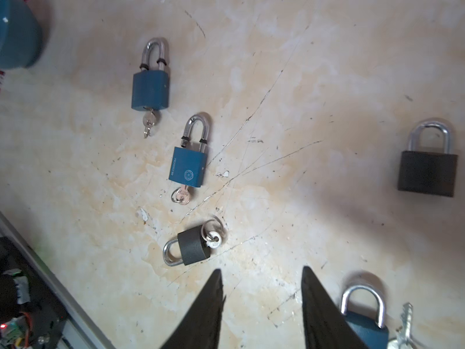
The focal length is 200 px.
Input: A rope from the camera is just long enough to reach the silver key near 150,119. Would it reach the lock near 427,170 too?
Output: yes
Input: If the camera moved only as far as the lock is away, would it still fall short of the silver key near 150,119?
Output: yes
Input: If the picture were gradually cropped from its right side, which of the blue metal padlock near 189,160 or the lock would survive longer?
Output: the blue metal padlock
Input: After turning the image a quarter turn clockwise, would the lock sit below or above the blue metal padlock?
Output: below
